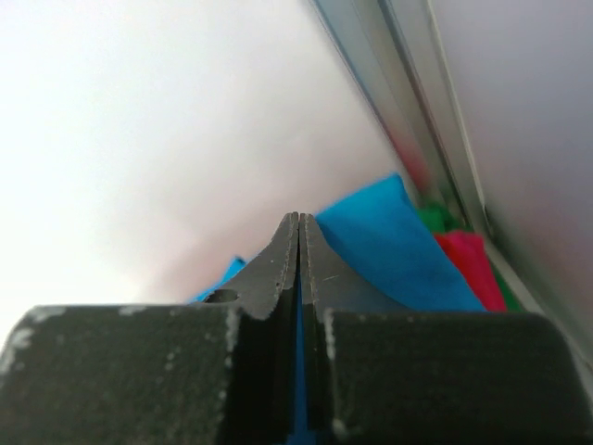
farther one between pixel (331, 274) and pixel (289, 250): Pixel (289, 250).
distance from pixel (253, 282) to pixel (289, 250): 3 cm.
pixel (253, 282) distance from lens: 8 cm.
